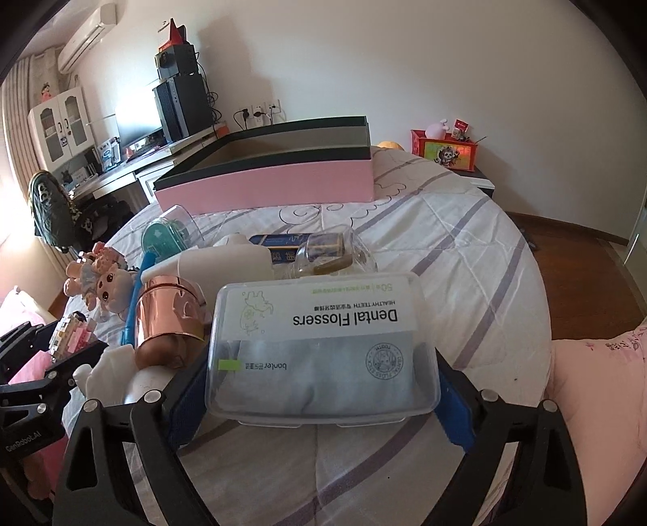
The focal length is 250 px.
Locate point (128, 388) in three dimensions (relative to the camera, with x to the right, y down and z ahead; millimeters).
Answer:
(-91, 53, 84)

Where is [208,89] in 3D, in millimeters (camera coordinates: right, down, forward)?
(-667, -1136, 1081)

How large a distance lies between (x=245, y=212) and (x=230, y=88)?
1395 millimetres

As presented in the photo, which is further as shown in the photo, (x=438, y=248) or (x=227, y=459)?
(x=438, y=248)

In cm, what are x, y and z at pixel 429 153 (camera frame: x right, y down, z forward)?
(54.6, -61.3, 103.6)

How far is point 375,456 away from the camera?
0.279 feet

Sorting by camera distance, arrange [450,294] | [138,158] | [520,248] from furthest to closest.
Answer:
1. [138,158]
2. [520,248]
3. [450,294]

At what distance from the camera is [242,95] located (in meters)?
1.12

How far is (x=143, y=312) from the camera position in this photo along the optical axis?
0.12m

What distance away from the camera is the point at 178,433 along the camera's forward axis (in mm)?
60

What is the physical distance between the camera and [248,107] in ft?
3.86

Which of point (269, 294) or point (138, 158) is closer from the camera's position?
point (269, 294)

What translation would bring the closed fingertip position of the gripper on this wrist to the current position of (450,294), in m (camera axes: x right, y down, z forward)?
(0.083, -0.026, 0.015)

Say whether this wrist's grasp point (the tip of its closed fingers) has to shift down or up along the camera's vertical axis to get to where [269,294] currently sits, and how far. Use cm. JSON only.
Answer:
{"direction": "up", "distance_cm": 3.0}

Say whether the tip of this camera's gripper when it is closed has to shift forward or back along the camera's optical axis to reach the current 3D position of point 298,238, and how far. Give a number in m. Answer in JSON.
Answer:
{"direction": "forward", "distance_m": 0.062}

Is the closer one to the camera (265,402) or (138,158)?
(265,402)

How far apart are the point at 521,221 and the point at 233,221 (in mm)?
1897

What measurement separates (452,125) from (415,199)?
4.280 ft

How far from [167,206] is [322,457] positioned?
0.34 meters

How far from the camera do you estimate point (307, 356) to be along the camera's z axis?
0.269 feet

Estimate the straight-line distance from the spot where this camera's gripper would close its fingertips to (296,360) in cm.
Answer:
4.9

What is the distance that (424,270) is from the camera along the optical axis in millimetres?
163

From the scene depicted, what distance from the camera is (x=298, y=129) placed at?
0.40 m

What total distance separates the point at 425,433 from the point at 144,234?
0.26 meters

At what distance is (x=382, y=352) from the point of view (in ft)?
0.26

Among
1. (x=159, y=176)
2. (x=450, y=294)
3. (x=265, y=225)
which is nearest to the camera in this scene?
(x=450, y=294)

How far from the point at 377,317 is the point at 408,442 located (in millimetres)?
61
